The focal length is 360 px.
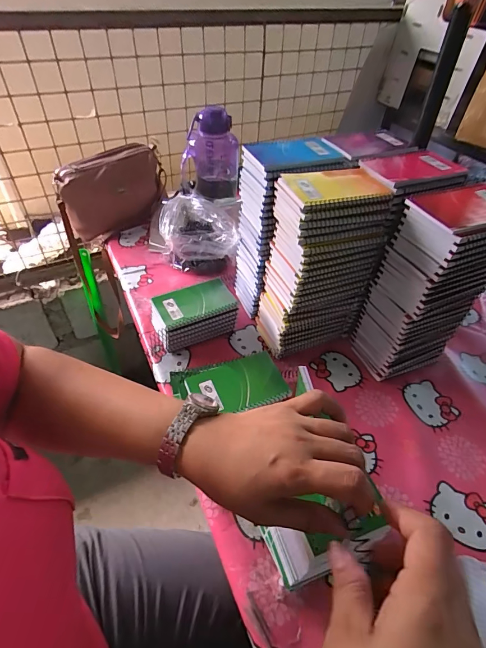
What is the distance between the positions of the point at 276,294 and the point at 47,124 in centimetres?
66.7

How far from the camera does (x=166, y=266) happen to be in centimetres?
79.3

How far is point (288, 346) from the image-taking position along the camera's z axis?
614 millimetres

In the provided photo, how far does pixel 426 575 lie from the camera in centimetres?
17.8

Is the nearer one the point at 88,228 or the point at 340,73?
the point at 88,228

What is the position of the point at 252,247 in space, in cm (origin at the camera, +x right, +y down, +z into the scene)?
(1.7, -12.9, 60.8)

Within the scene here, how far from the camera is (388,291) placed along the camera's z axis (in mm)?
527

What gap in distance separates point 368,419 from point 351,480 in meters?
0.357

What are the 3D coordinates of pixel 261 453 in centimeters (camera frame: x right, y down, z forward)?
(1.3, 8.8, 24.4)

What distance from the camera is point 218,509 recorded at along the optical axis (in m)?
0.453

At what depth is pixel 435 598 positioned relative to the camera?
16.9 cm

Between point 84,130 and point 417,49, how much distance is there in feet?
3.049

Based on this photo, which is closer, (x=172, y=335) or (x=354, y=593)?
(x=354, y=593)

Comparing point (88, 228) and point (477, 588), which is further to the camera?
point (88, 228)

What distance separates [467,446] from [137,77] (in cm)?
98.4

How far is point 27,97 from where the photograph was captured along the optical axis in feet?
2.462

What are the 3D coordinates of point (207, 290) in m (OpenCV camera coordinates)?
(-0.062, -0.059, 0.632)

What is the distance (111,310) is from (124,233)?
291mm

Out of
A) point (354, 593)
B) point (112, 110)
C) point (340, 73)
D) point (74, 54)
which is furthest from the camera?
point (340, 73)

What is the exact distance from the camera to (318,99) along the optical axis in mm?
1078

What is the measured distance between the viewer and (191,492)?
113.9 cm

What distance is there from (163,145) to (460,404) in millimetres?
898

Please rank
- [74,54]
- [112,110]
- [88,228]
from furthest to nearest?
1. [88,228]
2. [112,110]
3. [74,54]
